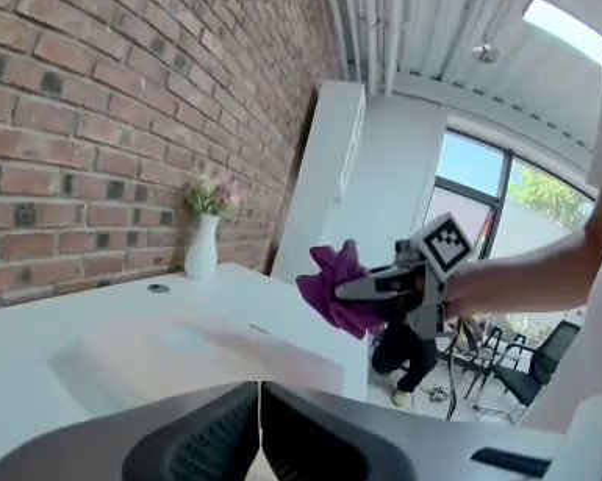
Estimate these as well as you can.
What depth would a depth sensor at the camera report for the spot at 74,397?
1: 0.333 m 2: 0.171 m
-> 2
How far are the spot at 74,397 and the spot at 443,186 from each other?
1: 6.188 m 2: 3.564 m
-> 2
What's the range from the camera to the spot at 443,186?
1: 1.971 m 2: 2.907 m 3: 0.906 m 4: 1.336 m
-> 2
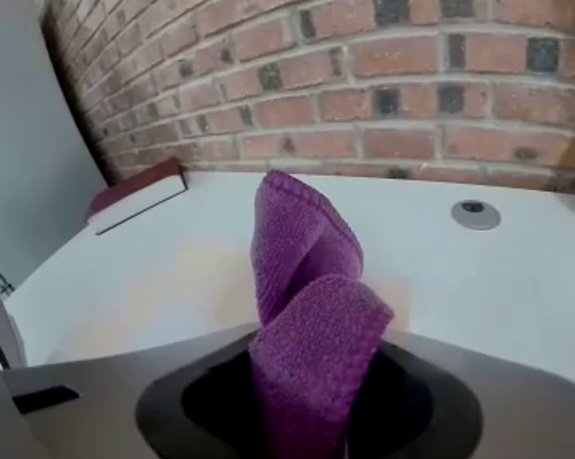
What depth would a depth sensor at the camera report for the spot at 424,63?
1: 0.533 m 2: 0.231 m 3: 0.350 m 4: 0.152 m
-> 2
How far are the spot at 321,84 and the spot at 384,208 from each other?
1: 0.203 m 2: 0.103 m 3: 0.399 m 4: 0.052 m
-> 1
What's the range from the camera to the spot at 255,181?
1: 0.460 m 2: 0.306 m
-> 1
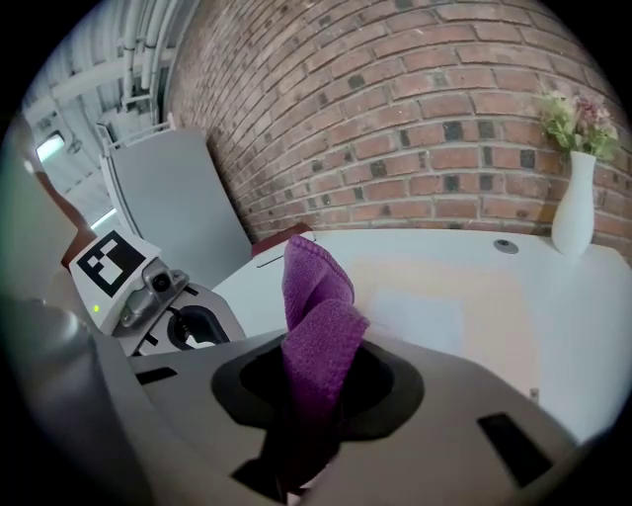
What depth would a depth sensor at the camera report for the spot at 337,355?
1: 0.019 m 2: 0.034 m 3: 0.061 m 4: 0.110 m
-> 3
How far are the spot at 370,173 and the spot at 337,355 from each other?
1: 0.435 m 2: 0.741 m
-> 1
What's the range from the camera to the spot at 451,284?
1: 0.192 m 2: 0.049 m 3: 0.122 m 4: 0.077 m
-> 1
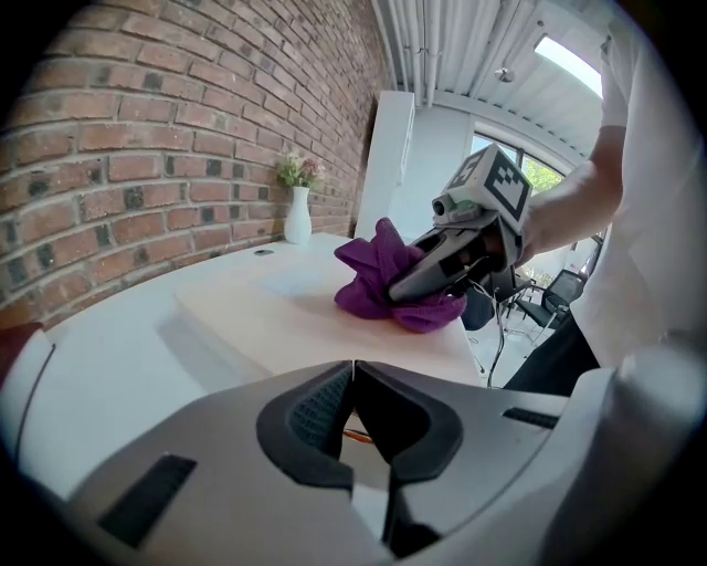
What depth would a depth sensor at the camera report for the spot at 470,217?
1: 0.143 m 2: 0.078 m
-> 1
How far are the spot at 233,373 and the spot at 500,206 from each other?
1: 0.179 m 2: 0.529 m 3: 0.308 m 4: 0.104 m
-> 3
What's the range from the camera to the spot at 500,206?
1: 0.113 m 2: 0.078 m 3: 0.038 m 4: 0.054 m
-> 1
